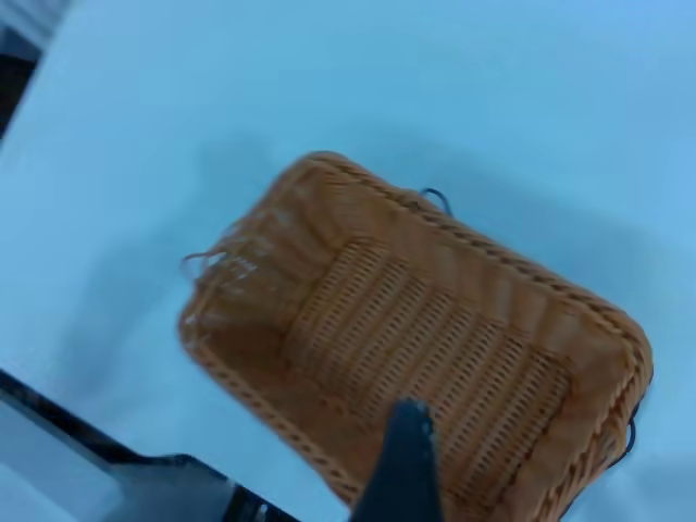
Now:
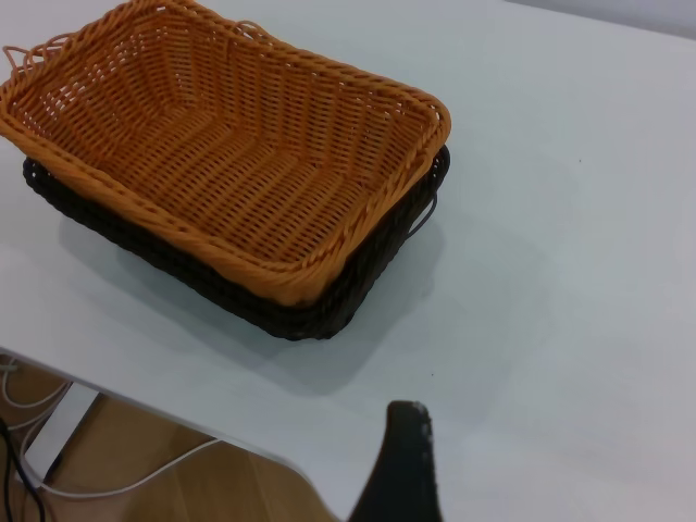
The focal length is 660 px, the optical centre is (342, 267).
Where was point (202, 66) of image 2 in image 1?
[368, 217]
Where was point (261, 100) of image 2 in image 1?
[432, 257]
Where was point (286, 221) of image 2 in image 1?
[468, 399]
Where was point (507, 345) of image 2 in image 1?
out of view
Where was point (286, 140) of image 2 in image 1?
[463, 293]
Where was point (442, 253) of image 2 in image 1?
[650, 410]
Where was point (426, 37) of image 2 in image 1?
[632, 80]
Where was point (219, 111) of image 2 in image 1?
[390, 250]
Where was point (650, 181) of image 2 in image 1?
out of view
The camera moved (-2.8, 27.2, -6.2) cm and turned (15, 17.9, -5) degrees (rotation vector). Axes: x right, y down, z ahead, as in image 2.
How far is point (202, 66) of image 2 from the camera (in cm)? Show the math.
Match in image 1: (368, 217)
Lens distortion: small
Without the rotation = (368, 217) rotated by (-15, -17.9, 5) degrees = (152, 387)
Disparity in y = 387 - 66 = 321 px
Pixels from centre = 387 - 267 = 120 px
Depth = (focal length × move down - pixels from centre × move ahead) / disparity = (660 × 27.2 - 120 × (-6.2)) / 321 = (17952 - (-744)) / 321 = 18696 / 321 = 58.2 cm
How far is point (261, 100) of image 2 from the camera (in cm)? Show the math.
Match in image 1: (432, 257)
Lens distortion: small
Without the rotation = (432, 257) rotated by (-15, -17.9, 5) degrees = (215, 434)
Disparity in y = 434 - 100 = 334 px
Pixels from centre = 434 - 267 = 167 px
Depth = (focal length × move down - pixels from centre × move ahead) / disparity = (660 × 27.2 - 167 × (-6.2)) / 334 = (17952 - (-1035.4)) / 334 = 18987.4 / 334 = 56.8 cm
